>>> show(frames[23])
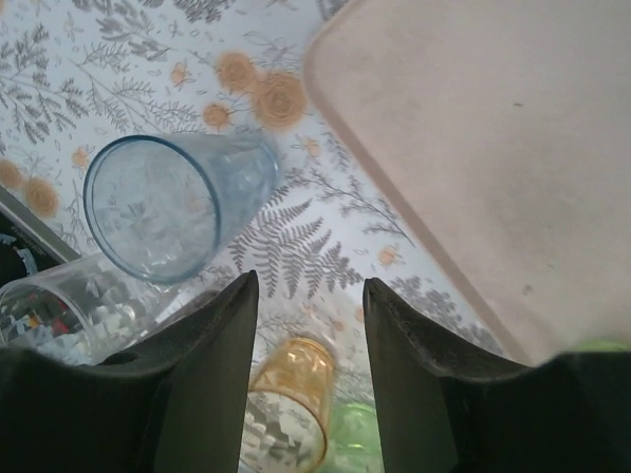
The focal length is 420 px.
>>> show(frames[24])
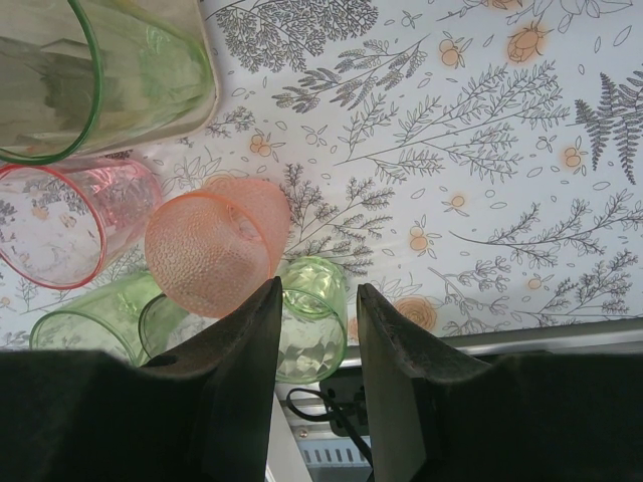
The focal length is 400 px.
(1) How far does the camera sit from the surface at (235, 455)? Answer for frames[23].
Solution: 11.0 centimetres.
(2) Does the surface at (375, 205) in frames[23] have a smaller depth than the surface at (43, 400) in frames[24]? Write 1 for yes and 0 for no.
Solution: 0
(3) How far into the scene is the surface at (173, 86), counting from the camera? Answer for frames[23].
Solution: 34.3 centimetres.
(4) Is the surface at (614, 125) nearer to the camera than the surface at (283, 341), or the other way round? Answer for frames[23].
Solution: The surface at (614, 125).
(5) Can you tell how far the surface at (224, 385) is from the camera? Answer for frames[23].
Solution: 9.6 centimetres.
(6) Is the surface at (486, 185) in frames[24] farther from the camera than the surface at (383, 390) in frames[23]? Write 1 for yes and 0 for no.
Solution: 1
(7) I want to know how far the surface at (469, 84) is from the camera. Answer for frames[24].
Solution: 26.0 centimetres.
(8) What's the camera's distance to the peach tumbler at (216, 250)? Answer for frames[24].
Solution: 29.0 centimetres.
